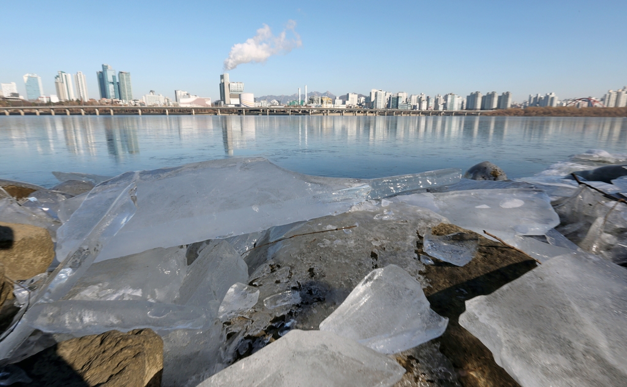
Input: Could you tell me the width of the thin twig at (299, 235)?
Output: 0.4 centimetres
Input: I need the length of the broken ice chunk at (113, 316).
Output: 28.6 centimetres
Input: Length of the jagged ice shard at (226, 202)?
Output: 96.5 centimetres
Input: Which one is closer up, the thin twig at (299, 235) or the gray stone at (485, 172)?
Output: The thin twig
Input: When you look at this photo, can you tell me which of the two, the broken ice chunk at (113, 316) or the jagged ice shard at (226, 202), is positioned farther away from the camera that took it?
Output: The jagged ice shard
